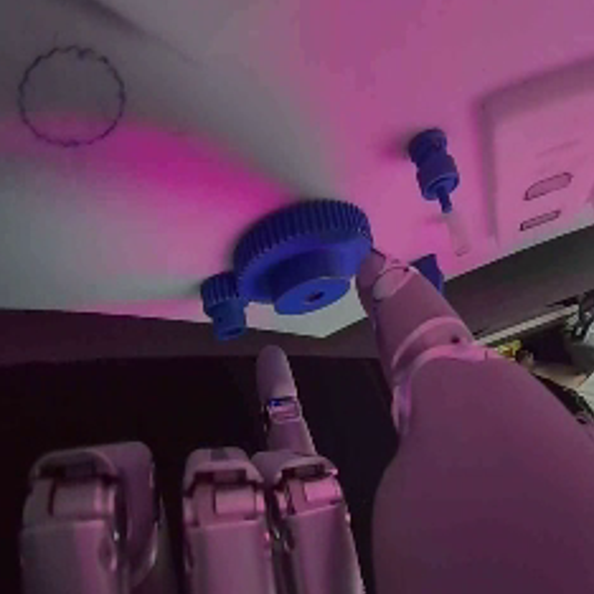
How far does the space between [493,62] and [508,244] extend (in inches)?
5.56

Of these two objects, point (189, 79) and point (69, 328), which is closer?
point (189, 79)

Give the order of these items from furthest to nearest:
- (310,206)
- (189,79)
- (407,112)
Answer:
(310,206) → (407,112) → (189,79)

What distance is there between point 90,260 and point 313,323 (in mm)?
180

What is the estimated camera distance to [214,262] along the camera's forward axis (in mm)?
145

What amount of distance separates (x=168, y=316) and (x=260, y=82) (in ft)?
0.390

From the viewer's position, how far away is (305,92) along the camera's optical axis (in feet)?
0.277

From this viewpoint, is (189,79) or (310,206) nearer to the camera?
(189,79)

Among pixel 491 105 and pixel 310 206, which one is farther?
pixel 310 206

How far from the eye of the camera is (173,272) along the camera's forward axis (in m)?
0.140

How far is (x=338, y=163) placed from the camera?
112 millimetres

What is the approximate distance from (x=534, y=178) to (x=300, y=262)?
0.330ft

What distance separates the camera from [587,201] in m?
0.148

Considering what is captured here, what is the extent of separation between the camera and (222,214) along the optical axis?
0.389 ft

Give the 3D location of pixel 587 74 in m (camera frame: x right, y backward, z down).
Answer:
(0.081, -0.075, -0.062)

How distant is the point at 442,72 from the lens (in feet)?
0.272

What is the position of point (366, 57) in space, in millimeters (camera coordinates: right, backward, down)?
(14, -77, -47)

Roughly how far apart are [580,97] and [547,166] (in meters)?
0.037

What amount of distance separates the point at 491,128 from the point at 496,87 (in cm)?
1.1

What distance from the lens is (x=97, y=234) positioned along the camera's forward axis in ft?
0.340

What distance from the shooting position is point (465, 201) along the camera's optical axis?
14.7 cm

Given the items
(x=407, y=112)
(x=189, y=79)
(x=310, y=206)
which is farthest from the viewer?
(x=310, y=206)

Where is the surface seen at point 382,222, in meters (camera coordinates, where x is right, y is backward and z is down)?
(0.037, -0.152, -0.028)
